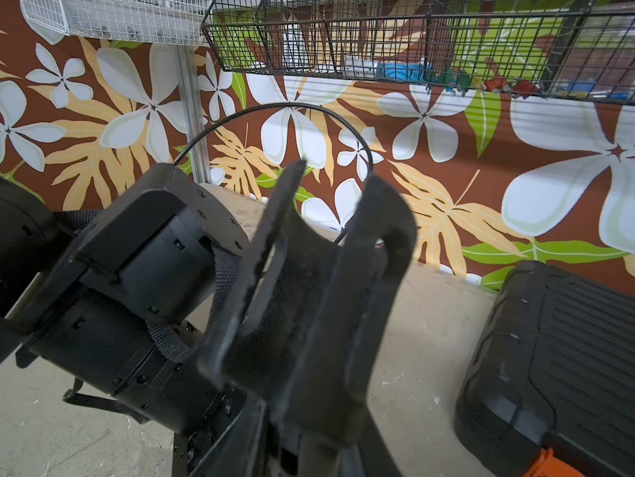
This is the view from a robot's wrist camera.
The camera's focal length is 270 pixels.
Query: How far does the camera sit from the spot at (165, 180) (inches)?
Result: Depth: 5.1 inches.
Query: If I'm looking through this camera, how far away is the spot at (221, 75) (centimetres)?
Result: Approximately 63.4 centimetres.
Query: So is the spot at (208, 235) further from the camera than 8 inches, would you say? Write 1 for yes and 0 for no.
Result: 0
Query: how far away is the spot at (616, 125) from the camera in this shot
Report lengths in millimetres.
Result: 345 millimetres.
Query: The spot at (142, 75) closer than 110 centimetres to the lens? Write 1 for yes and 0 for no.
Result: 1
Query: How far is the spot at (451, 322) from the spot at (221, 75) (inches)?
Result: Straight line: 26.9 inches.
